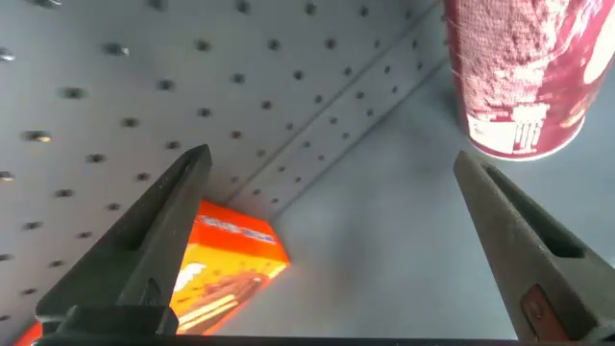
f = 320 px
The depth of the point at (315, 226) is 23.5 cm.
The depth of the point at (36, 284) is 17.7 cm.
The depth of the point at (516, 47) is 11.5 cm.
The depth of the point at (13, 167) is 13.1 cm.
The depth of the point at (83, 168) is 14.7 cm.
